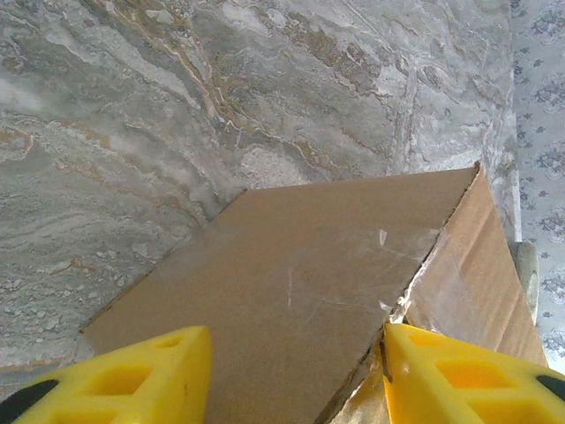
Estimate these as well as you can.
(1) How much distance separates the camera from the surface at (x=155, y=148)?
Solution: Close to 21.1 centimeters.
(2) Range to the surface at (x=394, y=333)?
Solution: It's 8.0 centimeters away.
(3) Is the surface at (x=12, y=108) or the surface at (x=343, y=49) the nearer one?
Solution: That would be the surface at (x=12, y=108).
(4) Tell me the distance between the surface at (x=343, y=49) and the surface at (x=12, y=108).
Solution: Just about 25.6 centimeters.
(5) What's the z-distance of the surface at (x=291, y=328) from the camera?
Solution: That's 10.2 centimeters.
